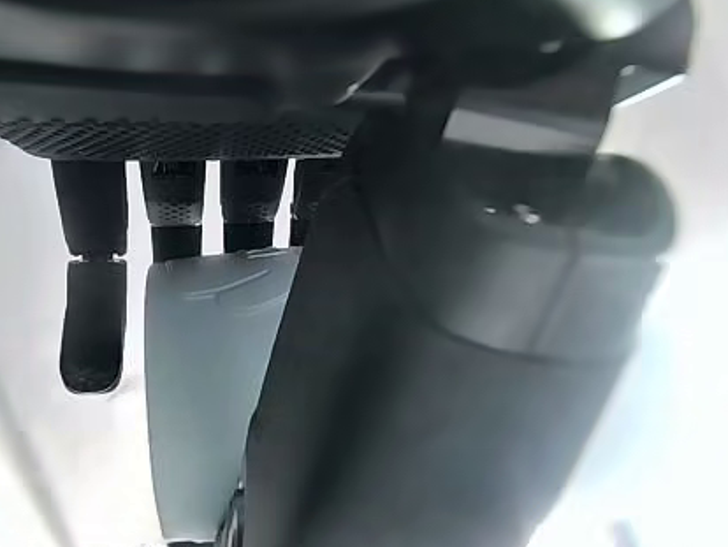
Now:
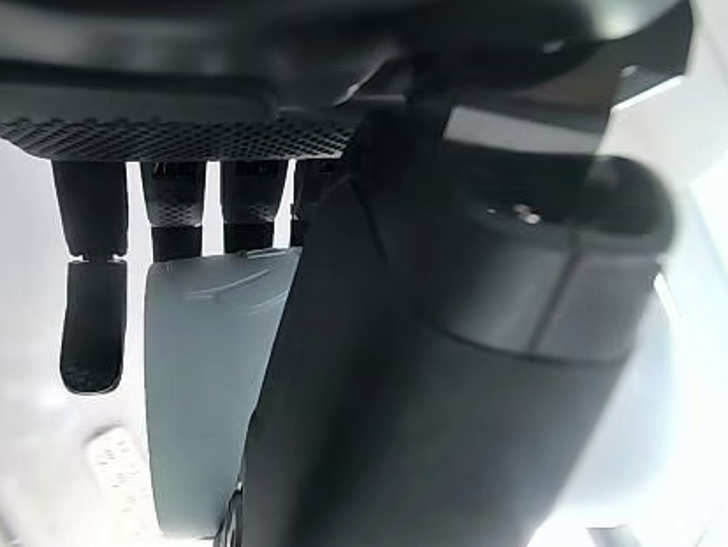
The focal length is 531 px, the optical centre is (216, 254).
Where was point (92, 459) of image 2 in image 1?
[112, 411]
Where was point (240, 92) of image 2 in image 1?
on the gripper
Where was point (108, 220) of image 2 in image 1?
on the gripper
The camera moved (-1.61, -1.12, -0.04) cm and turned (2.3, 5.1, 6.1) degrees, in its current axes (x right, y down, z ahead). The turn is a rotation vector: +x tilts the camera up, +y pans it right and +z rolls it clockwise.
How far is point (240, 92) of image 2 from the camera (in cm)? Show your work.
Same point in image 1: it moves with the camera, so can't triangulate
Depth by eye ≈ 5.7 cm
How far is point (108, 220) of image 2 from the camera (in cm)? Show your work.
Same point in image 1: it moves with the camera, so can't triangulate
Depth by eye ≈ 15.2 cm
